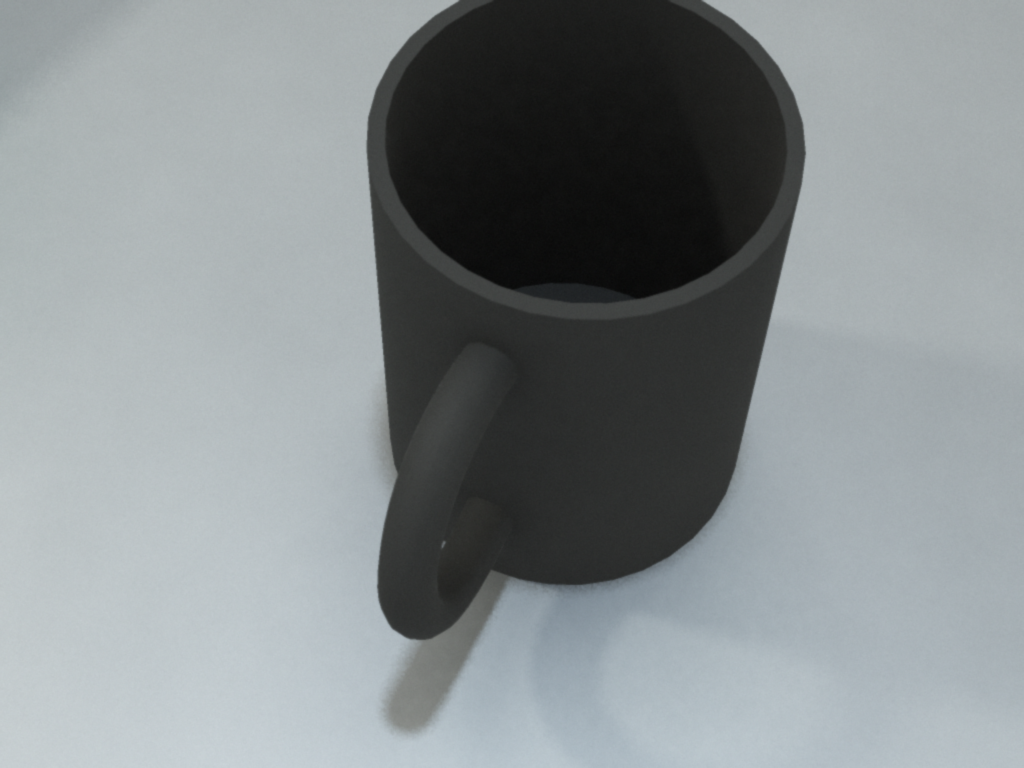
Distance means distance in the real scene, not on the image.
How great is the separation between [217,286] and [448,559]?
0.10 meters

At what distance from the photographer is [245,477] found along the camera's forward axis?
392 millimetres

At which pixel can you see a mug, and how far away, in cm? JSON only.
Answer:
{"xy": [570, 211], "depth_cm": 39.0}

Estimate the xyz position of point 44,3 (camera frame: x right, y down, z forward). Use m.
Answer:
(-0.110, -0.089, 0.456)

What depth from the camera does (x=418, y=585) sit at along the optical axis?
312mm

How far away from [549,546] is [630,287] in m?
0.07

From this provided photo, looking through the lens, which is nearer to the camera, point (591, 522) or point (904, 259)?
point (591, 522)

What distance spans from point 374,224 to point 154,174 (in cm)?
12.1

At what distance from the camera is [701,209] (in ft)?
1.22

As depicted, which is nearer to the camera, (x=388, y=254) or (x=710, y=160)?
(x=388, y=254)

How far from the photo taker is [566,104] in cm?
36.1

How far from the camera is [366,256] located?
1.377 ft

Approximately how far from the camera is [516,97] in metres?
0.36

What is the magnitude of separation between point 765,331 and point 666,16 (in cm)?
5.8

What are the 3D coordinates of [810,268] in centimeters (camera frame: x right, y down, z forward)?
(6.5, -2.5, 42.0)

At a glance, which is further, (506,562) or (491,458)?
(506,562)

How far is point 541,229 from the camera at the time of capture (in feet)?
1.29

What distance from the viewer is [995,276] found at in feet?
1.38
